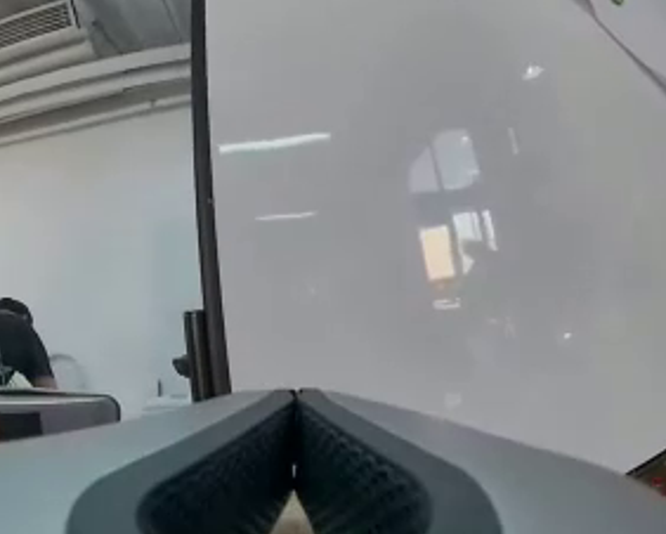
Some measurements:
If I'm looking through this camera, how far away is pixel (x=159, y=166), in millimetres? I'd estimate 2255 millimetres.
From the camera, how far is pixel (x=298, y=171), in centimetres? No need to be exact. I'd say 38 centimetres.
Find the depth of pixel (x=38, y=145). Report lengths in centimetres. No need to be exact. Somewhere near 216 centimetres.
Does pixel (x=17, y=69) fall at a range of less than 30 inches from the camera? No
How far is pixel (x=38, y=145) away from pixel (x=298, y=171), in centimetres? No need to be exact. Just about 299 centimetres.
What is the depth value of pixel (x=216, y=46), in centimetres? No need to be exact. Approximately 38 centimetres.
